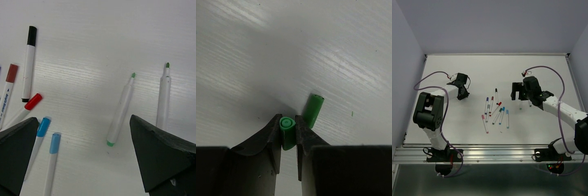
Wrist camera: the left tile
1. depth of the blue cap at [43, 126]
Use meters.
0.253
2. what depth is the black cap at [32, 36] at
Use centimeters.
25.1
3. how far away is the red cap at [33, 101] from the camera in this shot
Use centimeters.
25.3
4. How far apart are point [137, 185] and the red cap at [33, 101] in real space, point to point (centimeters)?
20.5
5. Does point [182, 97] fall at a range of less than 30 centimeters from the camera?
yes
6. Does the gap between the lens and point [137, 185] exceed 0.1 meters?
yes
